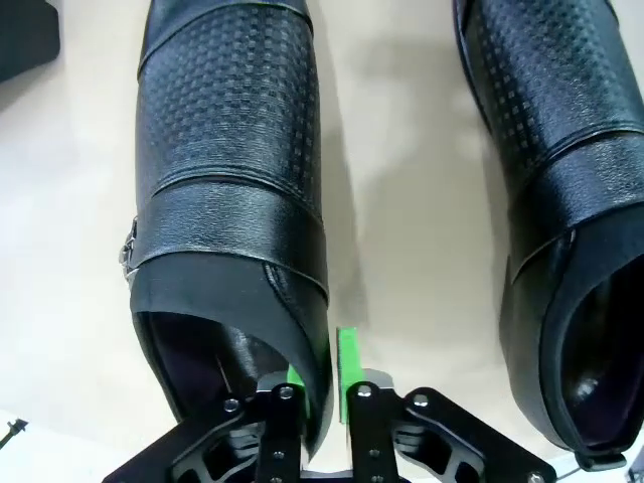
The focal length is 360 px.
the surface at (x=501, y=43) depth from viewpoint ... 4.3 in
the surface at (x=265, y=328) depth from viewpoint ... 3.9 in
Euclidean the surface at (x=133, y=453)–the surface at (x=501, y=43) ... 17.2 in
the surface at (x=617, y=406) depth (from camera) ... 4.4 in
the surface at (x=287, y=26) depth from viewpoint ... 4.9 in
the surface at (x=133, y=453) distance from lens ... 11.9 in
